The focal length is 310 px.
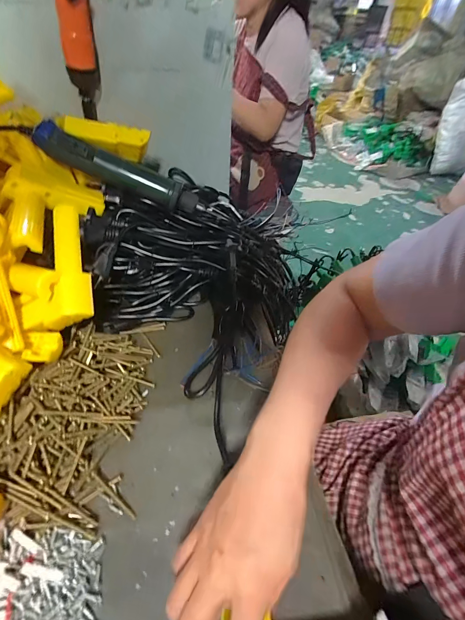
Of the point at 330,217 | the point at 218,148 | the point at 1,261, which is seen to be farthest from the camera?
the point at 330,217

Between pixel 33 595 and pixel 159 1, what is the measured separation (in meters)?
0.65

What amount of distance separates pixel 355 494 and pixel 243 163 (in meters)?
1.00

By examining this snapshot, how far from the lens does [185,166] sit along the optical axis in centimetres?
69.0

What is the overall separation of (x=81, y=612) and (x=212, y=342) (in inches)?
10.42

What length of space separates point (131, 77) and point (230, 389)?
0.52m

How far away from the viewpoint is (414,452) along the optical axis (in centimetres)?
25.3

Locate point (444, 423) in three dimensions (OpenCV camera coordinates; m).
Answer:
(0.153, 0.082, 0.222)

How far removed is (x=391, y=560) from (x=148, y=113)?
71.7cm

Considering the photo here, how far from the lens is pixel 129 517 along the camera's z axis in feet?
0.87

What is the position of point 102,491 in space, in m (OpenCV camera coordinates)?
(-0.118, 0.164, 0.278)

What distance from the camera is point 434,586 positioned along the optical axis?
0.784 ft

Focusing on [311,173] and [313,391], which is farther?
[311,173]

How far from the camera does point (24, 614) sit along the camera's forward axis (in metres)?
0.22

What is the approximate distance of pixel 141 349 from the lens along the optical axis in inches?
15.21

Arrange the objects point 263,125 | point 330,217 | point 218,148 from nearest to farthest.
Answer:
point 218,148, point 263,125, point 330,217

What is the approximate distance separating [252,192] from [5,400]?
0.97 metres

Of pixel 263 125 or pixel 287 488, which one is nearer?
pixel 287 488

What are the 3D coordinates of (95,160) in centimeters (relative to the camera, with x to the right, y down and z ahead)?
(-18.6, -20.2, 41.5)

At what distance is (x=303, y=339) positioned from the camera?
297 mm

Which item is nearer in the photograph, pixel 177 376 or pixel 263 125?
pixel 177 376

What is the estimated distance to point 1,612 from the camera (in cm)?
21.7

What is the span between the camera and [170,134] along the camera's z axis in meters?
0.61
